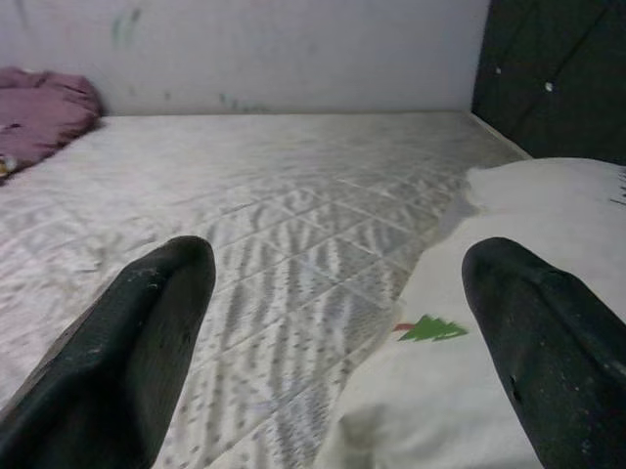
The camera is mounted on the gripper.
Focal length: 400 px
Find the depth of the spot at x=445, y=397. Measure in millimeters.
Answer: That's 251 millimeters.
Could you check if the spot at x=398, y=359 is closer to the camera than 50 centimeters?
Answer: yes
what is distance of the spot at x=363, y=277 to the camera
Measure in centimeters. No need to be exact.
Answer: Roughly 56 centimeters from the viewpoint.
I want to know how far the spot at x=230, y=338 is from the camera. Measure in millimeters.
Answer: Somewhere near 460 millimeters.
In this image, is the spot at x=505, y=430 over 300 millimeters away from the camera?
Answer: no
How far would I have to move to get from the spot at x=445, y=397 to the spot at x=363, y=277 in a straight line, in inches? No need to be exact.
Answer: Somewhere around 12 inches.
